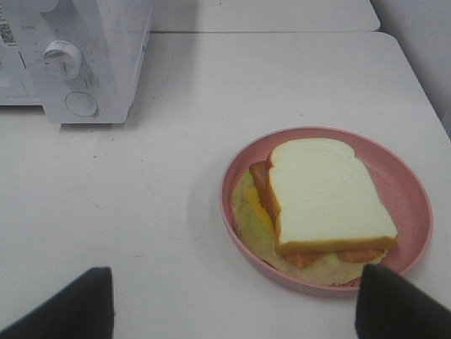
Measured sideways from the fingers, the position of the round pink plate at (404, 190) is 18.7 centimeters to the right.
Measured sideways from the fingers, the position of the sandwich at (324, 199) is 9.0 centimeters to the right.
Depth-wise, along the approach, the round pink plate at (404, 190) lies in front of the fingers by 31.5 centimeters.
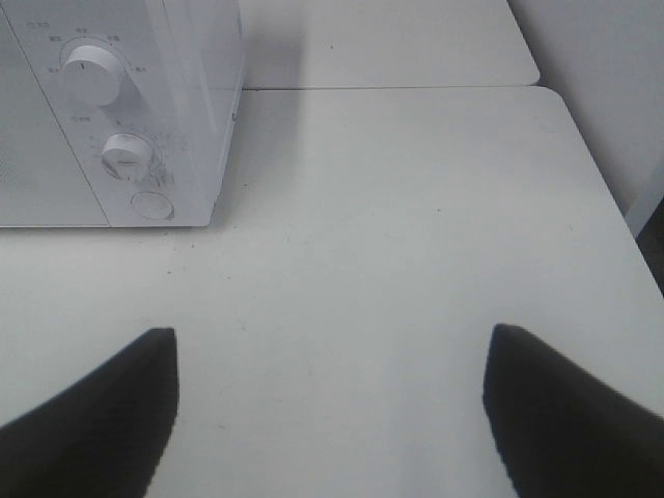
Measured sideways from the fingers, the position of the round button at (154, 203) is 15.1 centimeters to the left.
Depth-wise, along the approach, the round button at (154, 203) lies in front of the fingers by 34.2 centimeters.
